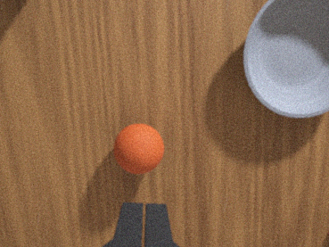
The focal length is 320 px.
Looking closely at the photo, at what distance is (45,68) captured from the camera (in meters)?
0.27

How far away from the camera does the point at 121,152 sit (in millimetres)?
256

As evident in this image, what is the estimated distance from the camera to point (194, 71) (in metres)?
0.29

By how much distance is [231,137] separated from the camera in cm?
30.3

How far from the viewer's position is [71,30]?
269 millimetres

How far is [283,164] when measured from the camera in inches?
12.36

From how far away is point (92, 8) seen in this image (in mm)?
268

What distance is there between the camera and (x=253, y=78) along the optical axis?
277 millimetres

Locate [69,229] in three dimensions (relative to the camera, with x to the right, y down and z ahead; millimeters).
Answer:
(-93, 104, 306)

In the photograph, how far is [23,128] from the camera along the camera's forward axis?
0.923 feet

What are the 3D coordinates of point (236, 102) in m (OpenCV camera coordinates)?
(0.064, -0.019, 0.296)
